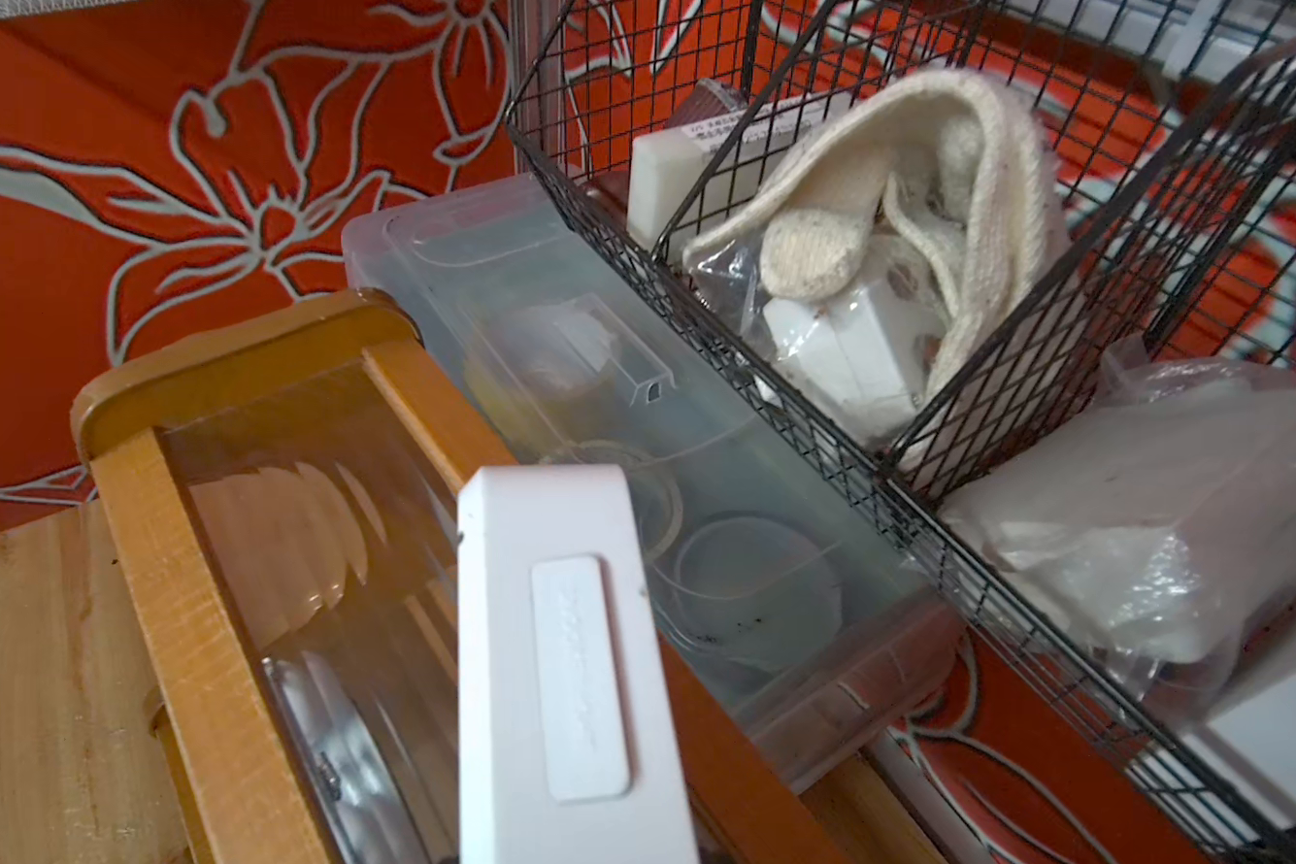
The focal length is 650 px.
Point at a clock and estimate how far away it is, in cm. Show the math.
Location: (573, 722)
Opposite edges: (459, 779), (680, 771)
Size in pixels = sqrt((680 - 459)**2 + (779 - 771)**2) = 221 px
Actual size ~ 3.0 cm
Depth = focal length * actual size / size in pixels = 650 * 3.0 / 221 = 8.8 cm
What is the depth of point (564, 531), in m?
0.11
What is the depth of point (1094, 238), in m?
0.14
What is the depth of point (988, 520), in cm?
17.5
